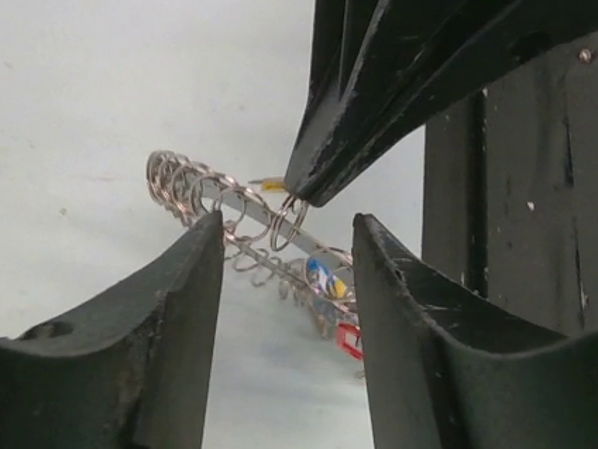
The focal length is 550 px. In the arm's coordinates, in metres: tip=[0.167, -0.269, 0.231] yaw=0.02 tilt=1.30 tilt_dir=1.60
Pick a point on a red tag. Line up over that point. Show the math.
Red tag: at (346, 340)
Going straight down, the gripper lands at: (302, 328)
Error right in the image: about 0.027 m
Error up in the image: about -0.008 m
Image right, in the arm's axes = (cos(yaw), sin(yaw)) = (cos(0.02), sin(0.02)) = (1.000, 0.020)
Image up, in the arm's axes = (-sin(yaw), cos(yaw)) = (-0.020, 1.000)
Move = error right * image right + error up * image up = 0.027 * (1.000, 0.020) + (-0.008) * (-0.020, 1.000) = (0.027, -0.007) m
Goal = tip + move = (0.167, -0.269) + (0.027, -0.007) = (0.194, -0.276) m
Distance to move = sqrt(0.027^2 + (-0.007)^2) = 0.028 m
Lined up to begin with (within 0.02 m)? 0.028 >= 0.02, so no
